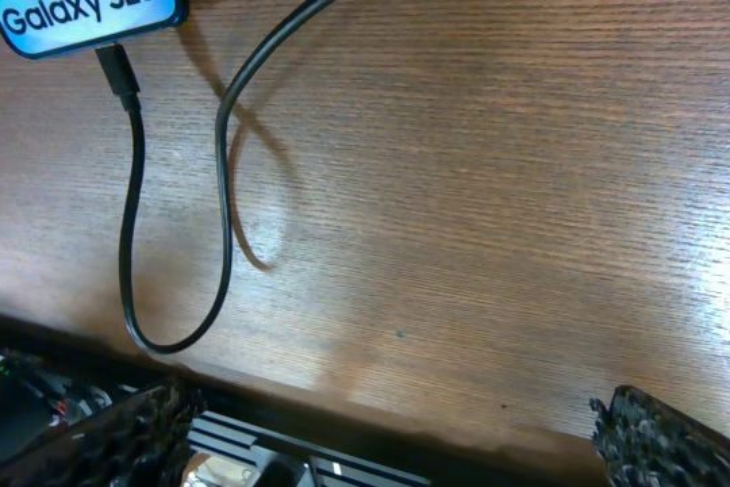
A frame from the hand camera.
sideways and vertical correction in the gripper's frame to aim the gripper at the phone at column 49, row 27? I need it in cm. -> Go 13.8cm left and 7.7cm up.
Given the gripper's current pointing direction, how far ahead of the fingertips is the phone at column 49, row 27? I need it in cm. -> 11.7cm in the pointing direction.
